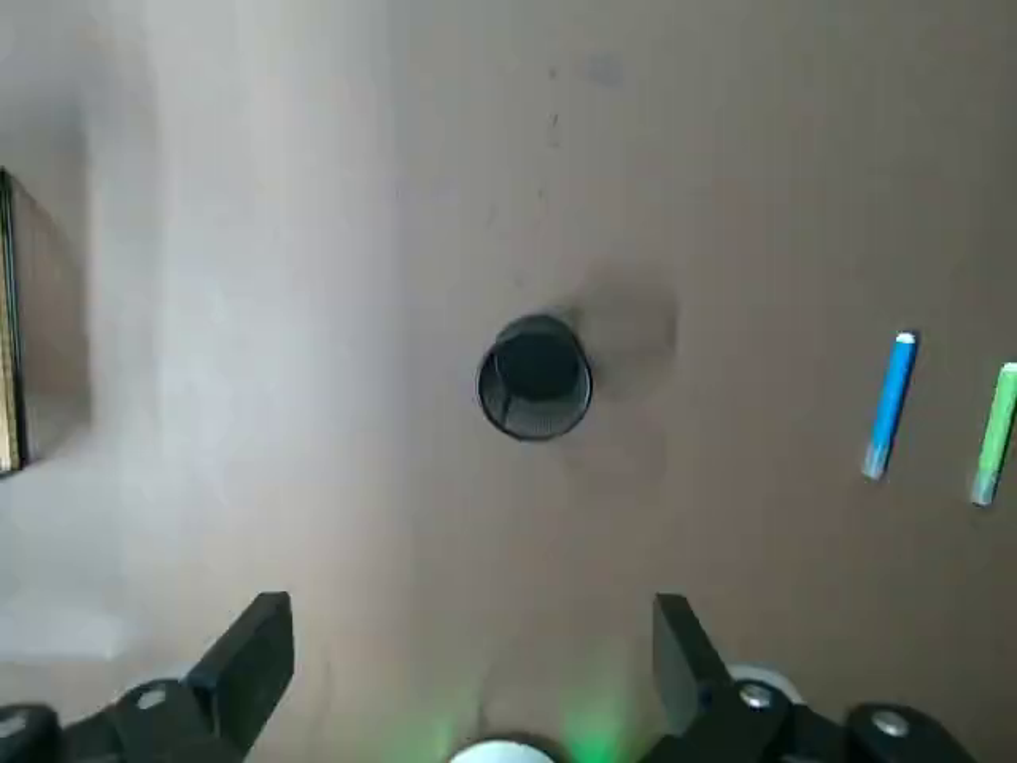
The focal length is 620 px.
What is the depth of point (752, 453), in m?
0.575
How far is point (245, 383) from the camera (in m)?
0.591
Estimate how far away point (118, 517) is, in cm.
64.1
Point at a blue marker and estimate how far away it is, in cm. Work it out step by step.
Pixel: (898, 372)
Edge pixels: (871, 477), (908, 332)
Apparent size = √((908 − 871)² + (477 − 332)²) = 150 px
True size ≈ 13.7 cm
Depth = focal length × true size / apparent size = 620 × 13.7 / 150 = 56.6 cm
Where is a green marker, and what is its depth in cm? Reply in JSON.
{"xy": [987, 469], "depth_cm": 56.1}
